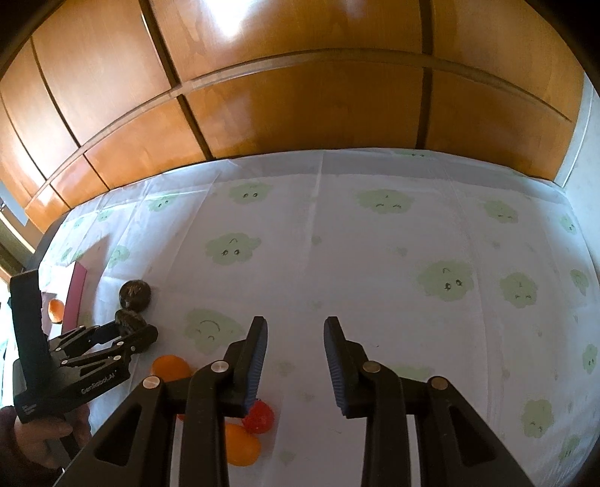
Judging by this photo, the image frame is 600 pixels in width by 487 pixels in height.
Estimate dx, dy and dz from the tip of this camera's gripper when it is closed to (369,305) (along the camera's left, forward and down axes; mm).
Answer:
(-65, 67, 3)

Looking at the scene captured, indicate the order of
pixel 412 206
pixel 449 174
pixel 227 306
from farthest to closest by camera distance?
1. pixel 449 174
2. pixel 412 206
3. pixel 227 306

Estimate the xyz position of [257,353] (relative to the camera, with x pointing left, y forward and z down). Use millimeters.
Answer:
(15, 85, 36)

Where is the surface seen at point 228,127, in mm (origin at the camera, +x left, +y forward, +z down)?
(114, 334, -229)

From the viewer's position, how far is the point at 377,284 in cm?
20.5

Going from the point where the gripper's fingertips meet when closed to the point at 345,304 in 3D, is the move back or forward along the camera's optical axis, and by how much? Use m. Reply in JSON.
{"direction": "forward", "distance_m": 0.071}

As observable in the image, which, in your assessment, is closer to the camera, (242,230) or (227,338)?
(227,338)

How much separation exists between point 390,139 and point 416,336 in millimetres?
300

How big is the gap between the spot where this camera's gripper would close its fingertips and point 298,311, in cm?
7.6

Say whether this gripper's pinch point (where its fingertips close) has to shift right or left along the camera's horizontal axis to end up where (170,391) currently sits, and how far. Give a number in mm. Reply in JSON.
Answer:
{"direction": "left", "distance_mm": 43}

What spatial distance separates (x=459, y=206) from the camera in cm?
23.6

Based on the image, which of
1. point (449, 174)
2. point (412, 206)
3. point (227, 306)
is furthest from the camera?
point (449, 174)

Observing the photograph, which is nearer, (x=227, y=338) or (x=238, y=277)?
(x=227, y=338)

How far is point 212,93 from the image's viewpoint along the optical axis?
0.28m

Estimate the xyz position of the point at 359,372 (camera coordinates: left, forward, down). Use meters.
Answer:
(-0.023, 0.072, 0.039)

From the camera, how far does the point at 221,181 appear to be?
333 millimetres

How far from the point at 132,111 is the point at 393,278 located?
1.698 feet

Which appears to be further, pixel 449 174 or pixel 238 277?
pixel 449 174

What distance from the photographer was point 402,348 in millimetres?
169

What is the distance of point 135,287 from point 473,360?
1.181ft

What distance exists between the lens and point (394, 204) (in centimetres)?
25.3

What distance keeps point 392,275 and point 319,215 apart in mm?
107

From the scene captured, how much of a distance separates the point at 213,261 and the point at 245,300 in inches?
2.62

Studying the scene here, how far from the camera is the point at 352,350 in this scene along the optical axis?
85mm

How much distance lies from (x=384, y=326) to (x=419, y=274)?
0.211 ft

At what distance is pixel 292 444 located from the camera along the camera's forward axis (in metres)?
0.14

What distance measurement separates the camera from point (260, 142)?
1.165 ft
